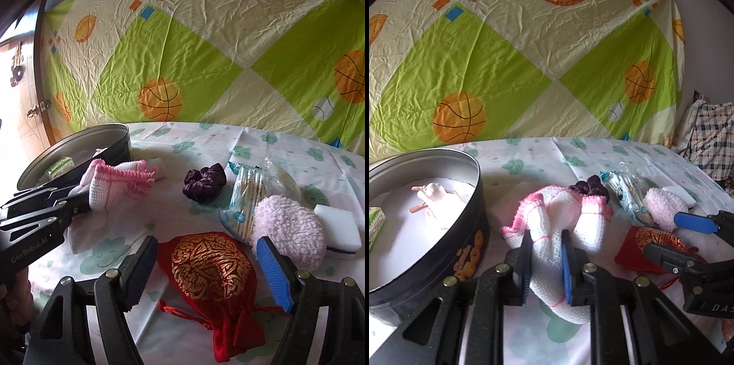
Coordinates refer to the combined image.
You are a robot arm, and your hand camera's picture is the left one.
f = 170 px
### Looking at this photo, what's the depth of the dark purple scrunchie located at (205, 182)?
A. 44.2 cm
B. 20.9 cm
B.

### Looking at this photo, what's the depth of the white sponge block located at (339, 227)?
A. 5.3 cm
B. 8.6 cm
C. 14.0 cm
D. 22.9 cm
C.

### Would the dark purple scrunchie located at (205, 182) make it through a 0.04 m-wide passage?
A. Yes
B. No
B.

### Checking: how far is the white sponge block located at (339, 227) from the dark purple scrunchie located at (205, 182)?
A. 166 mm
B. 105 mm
A.

